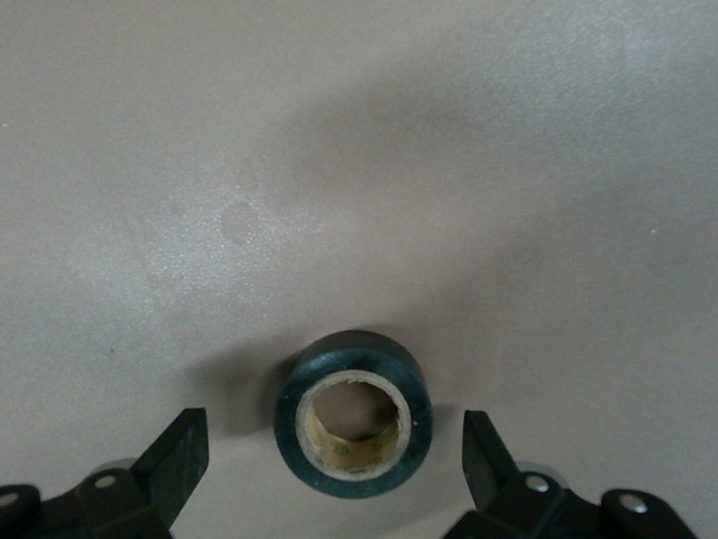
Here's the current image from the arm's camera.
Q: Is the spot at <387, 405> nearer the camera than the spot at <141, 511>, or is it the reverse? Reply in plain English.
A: Of the two, the spot at <387, 405> and the spot at <141, 511>, the one nearest the camera is the spot at <141, 511>.
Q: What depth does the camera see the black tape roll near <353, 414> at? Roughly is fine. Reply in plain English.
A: The black tape roll near <353, 414> appears at a camera distance of 0.15 m.
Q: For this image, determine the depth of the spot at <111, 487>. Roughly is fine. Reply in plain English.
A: The range from the camera to the spot at <111, 487> is 0.10 m.
